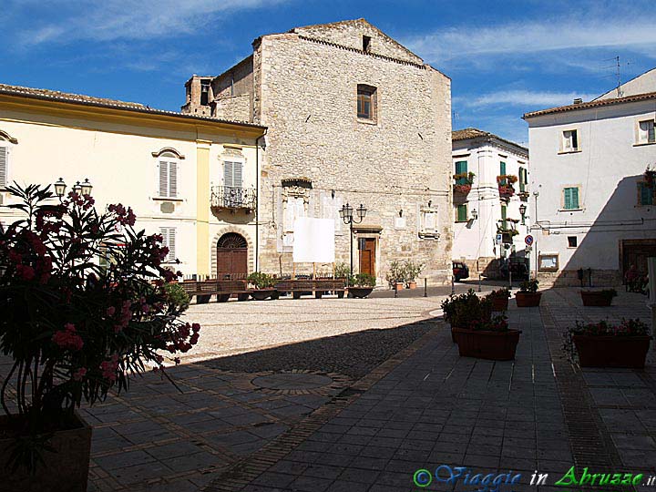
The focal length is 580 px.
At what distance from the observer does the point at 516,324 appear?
41.3ft

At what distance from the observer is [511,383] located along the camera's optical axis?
6.84 m

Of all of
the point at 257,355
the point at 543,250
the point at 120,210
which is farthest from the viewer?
the point at 543,250

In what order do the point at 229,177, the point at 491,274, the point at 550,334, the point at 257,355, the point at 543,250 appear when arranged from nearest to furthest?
the point at 257,355
the point at 550,334
the point at 229,177
the point at 543,250
the point at 491,274

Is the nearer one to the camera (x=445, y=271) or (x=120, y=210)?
(x=120, y=210)

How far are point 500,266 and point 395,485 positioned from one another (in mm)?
36419

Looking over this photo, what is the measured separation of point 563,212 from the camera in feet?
96.6

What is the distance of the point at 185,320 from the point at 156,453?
1026cm

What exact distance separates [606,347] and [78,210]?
6602 mm

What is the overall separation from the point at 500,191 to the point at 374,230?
46.6 ft

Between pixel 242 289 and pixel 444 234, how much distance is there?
13.0 m

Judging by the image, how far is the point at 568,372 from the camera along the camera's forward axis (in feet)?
24.3

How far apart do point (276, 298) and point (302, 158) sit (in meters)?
7.04

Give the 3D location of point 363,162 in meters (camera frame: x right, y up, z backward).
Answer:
(1.69, 4.01, -28.00)

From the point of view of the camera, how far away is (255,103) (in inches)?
1010

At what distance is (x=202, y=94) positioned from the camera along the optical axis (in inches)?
1294

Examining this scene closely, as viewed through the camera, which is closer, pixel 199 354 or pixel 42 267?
pixel 42 267

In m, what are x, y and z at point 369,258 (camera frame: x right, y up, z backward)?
(2.00, -0.59, -28.06)

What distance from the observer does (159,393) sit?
653 cm

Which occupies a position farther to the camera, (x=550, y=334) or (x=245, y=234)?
(x=245, y=234)

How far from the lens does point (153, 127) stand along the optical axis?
2227cm

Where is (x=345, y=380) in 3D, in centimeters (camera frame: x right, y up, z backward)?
(22, -168, -726)

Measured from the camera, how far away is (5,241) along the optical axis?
3215 mm
